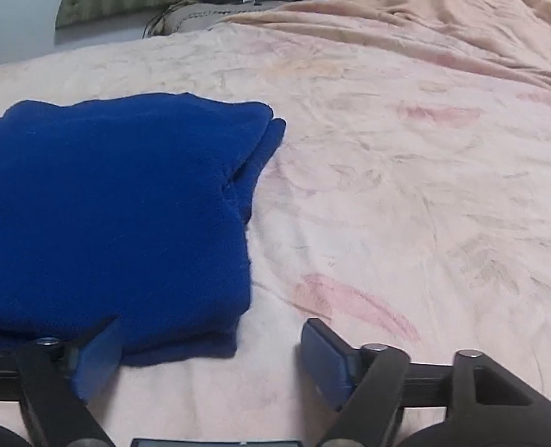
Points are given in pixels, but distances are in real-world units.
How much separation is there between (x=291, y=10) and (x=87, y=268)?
72.2cm

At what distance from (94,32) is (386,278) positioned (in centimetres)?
154.9

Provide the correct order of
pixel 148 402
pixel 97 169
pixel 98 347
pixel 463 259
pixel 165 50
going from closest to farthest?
pixel 98 347
pixel 148 402
pixel 463 259
pixel 97 169
pixel 165 50

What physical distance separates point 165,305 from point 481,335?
132 mm

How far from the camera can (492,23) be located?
60.6 cm

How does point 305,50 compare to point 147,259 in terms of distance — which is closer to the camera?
point 147,259

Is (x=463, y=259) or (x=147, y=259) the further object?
(x=463, y=259)

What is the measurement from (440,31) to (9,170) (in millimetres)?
607

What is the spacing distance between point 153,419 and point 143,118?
0.217m

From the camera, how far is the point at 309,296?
0.192 metres

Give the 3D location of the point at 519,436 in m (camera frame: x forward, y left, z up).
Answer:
(0.057, -0.042, -0.034)

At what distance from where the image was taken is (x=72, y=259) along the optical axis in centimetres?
17.7

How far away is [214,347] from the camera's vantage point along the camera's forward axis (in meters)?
0.166

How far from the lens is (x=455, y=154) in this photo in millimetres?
300

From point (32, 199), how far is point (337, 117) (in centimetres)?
25.1

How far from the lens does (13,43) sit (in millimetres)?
1285

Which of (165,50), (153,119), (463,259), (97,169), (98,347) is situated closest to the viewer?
(98,347)

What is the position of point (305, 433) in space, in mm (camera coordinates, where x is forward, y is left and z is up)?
(139, -12, -73)

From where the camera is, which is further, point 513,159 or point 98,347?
point 513,159

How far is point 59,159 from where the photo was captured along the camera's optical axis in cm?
24.0

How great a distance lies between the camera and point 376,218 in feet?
0.792

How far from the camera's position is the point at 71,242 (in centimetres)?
18.6

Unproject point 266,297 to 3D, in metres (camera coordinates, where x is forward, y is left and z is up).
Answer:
(0.194, 0.004, -0.033)
